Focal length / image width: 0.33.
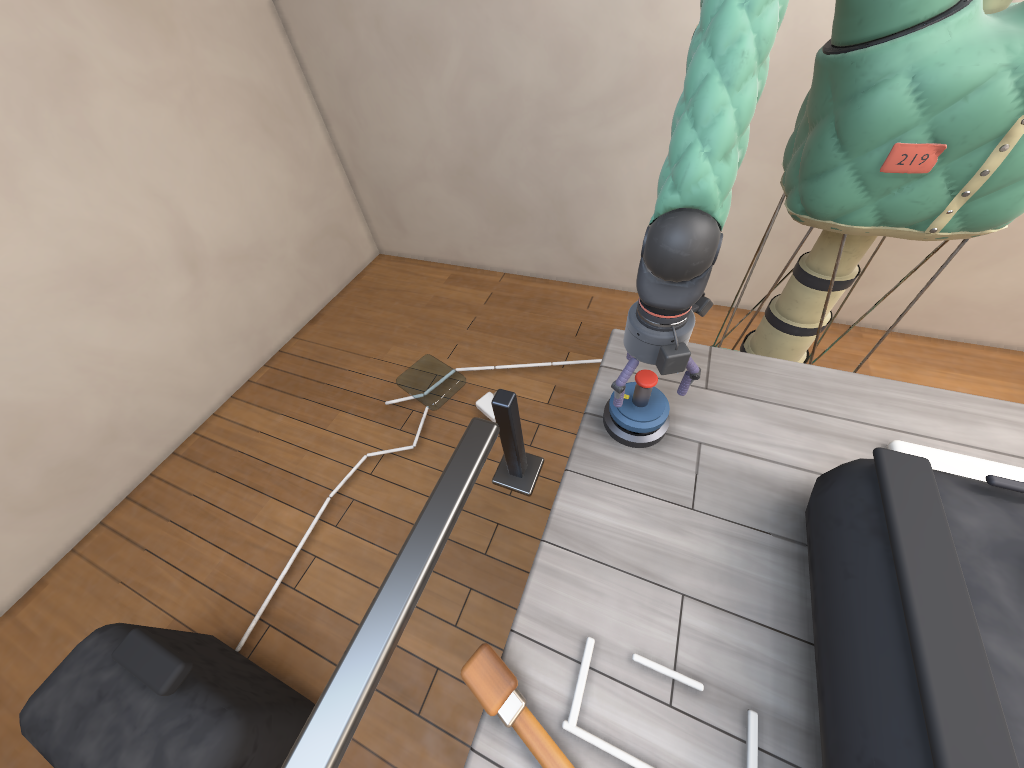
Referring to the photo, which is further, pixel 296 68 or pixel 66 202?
pixel 296 68

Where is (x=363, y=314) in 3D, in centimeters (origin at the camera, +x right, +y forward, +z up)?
(-86.7, 215.3, 40.6)

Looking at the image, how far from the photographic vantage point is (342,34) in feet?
5.276

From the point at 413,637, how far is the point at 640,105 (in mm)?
2014

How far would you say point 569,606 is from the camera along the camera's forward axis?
0.490 meters

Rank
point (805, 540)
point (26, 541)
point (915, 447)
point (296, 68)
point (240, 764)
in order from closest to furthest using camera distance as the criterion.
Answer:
point (805, 540), point (915, 447), point (240, 764), point (26, 541), point (296, 68)

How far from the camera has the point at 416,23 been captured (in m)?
1.476

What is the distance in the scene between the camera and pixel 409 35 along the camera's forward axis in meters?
1.516

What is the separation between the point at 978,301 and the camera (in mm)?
1463

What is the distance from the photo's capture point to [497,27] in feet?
4.555

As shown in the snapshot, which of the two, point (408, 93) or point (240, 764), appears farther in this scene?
point (408, 93)

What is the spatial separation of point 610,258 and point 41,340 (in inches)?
88.75

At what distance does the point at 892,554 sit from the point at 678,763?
12.09 inches

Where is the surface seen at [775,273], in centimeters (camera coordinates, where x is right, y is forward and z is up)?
(119.6, 167.3, 50.2)

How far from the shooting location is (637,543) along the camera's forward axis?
1.738ft

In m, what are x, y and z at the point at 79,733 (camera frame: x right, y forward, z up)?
(-0.868, 0.740, -0.702)

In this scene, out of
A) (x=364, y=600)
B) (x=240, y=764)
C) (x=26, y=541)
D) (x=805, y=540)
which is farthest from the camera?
(x=26, y=541)

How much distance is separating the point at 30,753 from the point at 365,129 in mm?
2585

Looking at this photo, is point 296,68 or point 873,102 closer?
point 873,102

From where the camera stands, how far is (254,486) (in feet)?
4.955

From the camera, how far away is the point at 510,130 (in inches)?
64.68

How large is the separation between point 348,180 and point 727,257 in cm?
211.9

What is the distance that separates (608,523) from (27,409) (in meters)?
1.897
